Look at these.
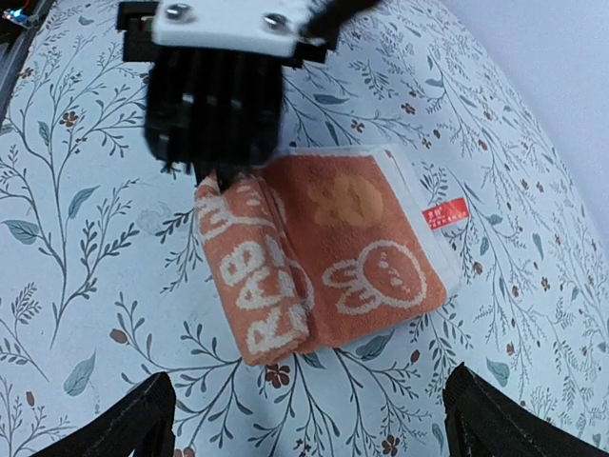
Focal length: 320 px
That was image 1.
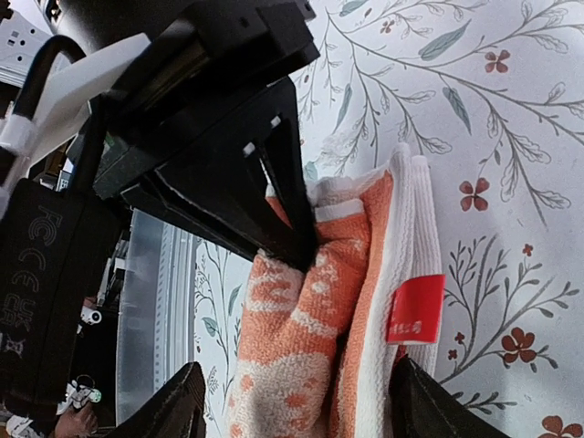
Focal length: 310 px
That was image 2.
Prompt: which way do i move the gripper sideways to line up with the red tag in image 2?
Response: right

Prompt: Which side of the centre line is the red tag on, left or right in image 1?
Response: right

